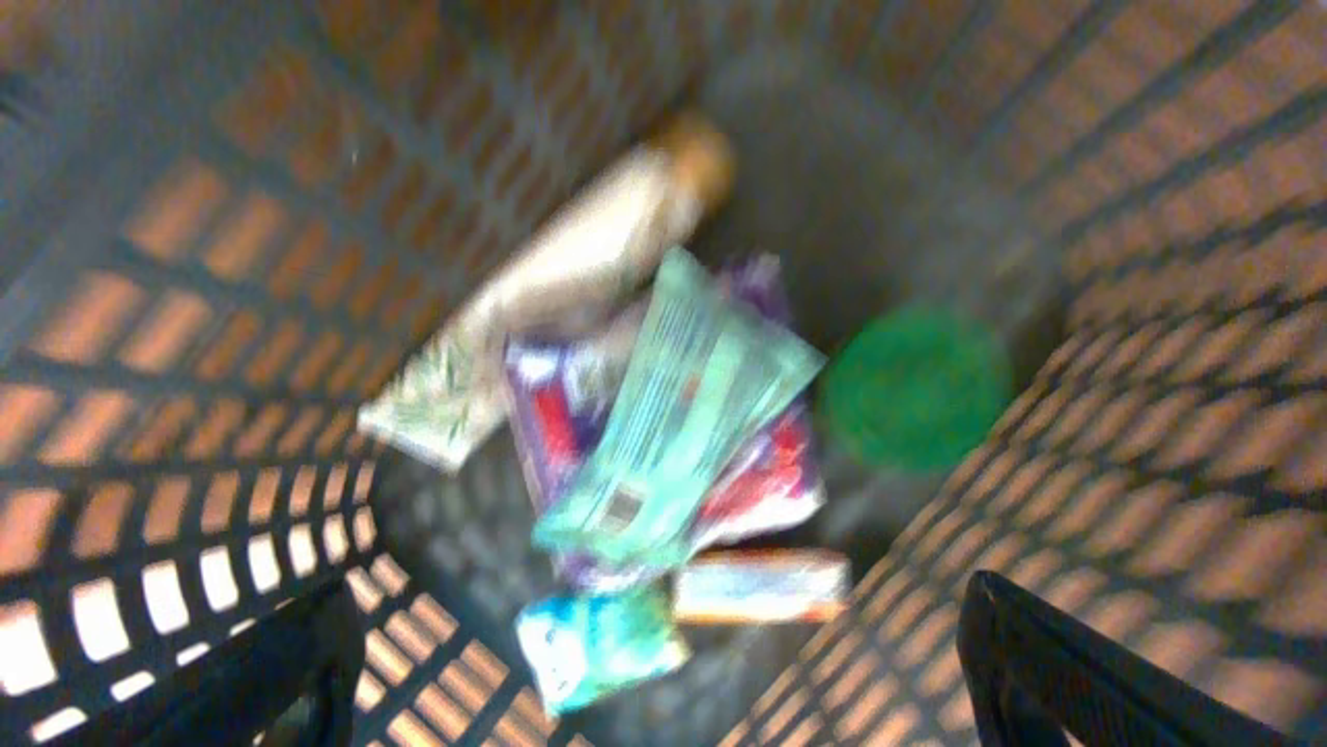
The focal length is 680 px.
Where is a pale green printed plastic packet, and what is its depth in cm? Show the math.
Pixel: (720, 366)
Endpoints: (623, 560), (745, 308)
Size in pixels = √((745 − 623)² + (560 − 308)²) = 280 px
Actual size ≈ 11.4 cm
Distance from the camera = focal length × actual size / size in pixels = 680 × 11.4 / 280 = 27.7 cm
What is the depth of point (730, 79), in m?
0.359
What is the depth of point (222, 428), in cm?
24.2
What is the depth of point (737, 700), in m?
0.343
